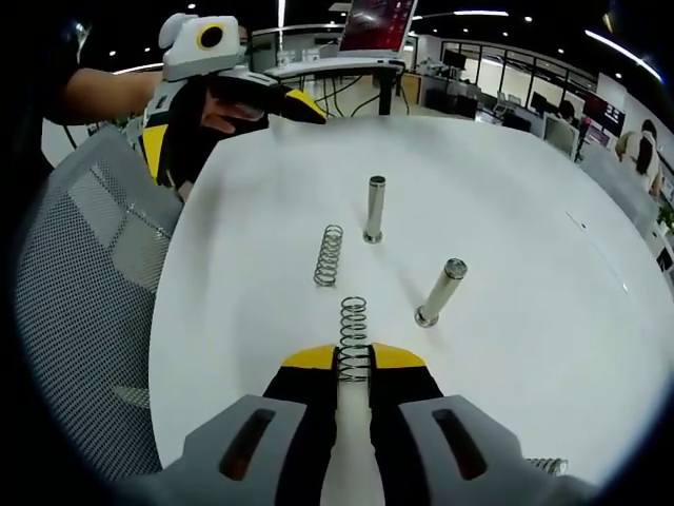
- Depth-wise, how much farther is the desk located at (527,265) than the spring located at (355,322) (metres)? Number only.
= 0.027
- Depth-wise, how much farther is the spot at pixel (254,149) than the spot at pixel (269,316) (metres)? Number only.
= 0.213
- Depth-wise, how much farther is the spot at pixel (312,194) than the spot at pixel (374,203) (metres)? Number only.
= 0.078
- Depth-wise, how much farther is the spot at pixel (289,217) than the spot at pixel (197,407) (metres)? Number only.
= 0.123
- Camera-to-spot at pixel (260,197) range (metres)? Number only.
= 0.241
